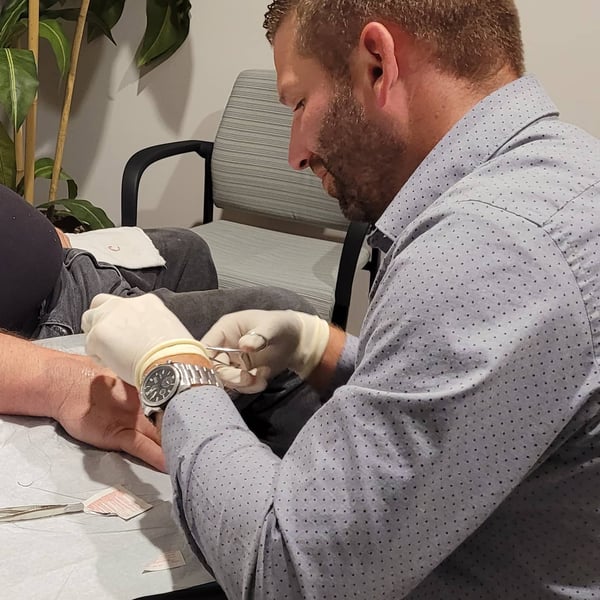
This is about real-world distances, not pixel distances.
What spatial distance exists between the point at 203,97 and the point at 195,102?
0.12 feet

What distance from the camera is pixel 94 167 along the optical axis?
283 cm

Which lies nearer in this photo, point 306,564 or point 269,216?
point 306,564

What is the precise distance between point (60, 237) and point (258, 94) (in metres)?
1.03

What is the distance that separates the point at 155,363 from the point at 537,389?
0.42 metres

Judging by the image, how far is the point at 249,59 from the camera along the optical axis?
8.26ft

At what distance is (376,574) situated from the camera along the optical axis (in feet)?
2.01

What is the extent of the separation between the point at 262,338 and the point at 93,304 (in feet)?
0.83

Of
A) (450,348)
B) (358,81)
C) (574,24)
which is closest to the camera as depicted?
(450,348)

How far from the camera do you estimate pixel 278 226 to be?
2619mm

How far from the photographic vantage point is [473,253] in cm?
61

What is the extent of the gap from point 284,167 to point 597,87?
37.8 inches

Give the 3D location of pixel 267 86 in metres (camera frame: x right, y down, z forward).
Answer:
(-0.10, -0.68, 2.36)

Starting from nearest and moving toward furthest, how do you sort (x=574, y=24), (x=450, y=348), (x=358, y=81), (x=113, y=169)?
(x=450, y=348)
(x=358, y=81)
(x=574, y=24)
(x=113, y=169)

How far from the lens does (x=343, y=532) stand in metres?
0.60

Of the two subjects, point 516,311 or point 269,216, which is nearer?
point 516,311

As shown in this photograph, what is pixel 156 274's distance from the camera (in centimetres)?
163

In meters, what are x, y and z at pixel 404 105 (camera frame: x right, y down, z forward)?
(0.12, -0.22, 0.82)

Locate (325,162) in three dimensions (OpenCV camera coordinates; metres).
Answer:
(0.03, -0.17, 0.93)

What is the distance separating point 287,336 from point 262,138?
138 cm

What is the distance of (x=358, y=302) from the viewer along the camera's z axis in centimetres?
259

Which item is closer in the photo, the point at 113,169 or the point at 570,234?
the point at 570,234

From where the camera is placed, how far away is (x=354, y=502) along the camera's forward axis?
1.97ft
